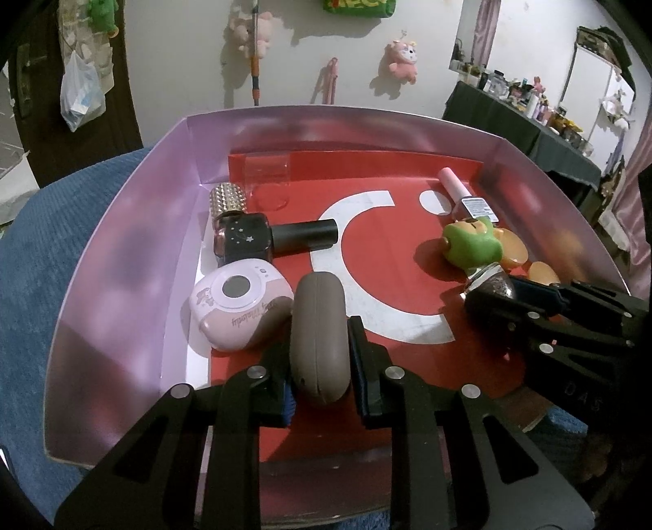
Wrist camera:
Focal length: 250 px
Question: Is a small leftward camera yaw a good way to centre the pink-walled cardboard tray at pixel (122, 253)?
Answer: Yes

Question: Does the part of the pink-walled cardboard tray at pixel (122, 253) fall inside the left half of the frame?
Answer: Yes

